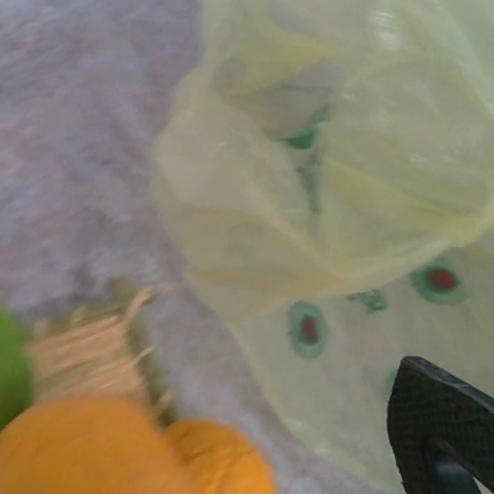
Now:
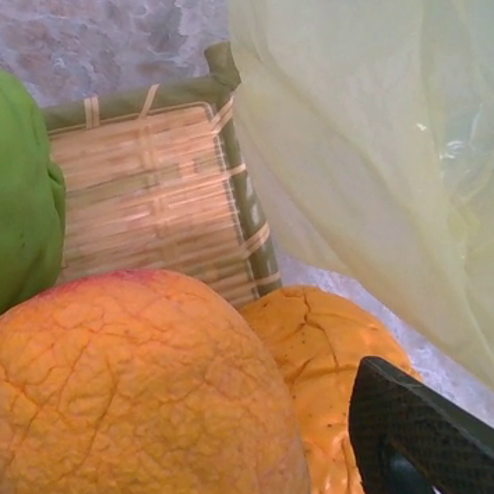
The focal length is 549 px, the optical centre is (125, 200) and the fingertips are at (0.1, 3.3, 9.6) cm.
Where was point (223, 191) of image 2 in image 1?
[134, 373]
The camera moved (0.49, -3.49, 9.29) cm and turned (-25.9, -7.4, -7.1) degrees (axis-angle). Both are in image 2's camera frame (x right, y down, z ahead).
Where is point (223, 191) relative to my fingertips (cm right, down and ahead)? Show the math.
In image 1: (134, 373)
Lens distortion: small
Corrected for the turn = (134, 373) rotated by (25.9, 7.4, 7.1) degrees = (199, 124)
Disparity in y = 124 - 191 = -67 px
Pixels from centre = 124 - 200 = -76 px
Depth = (focal length * move down - pixels from centre * move ahead) / disparity = (549 * (-3.49) - (-76) * 9.29) / (-67) = (-1916.01 - (-706.04)) / (-67) = -1209.97 / (-67) = 18.1 cm
Right of the camera = (x - centre x) * depth / focal length = (223 - 125) * 18.1 / 549 = 3.2 cm
Down from the camera = (y - centre y) * depth / focal length = (191 - 200) * 18.1 / 549 = -0.3 cm
Offset = (right, down, depth) - fingertips = (3.2, -0.3, 18.1) - (0.1, 3.3, 9.6) = (3.1, -3.6, 8.5) cm
Would the fingertips close on that exact spot? no
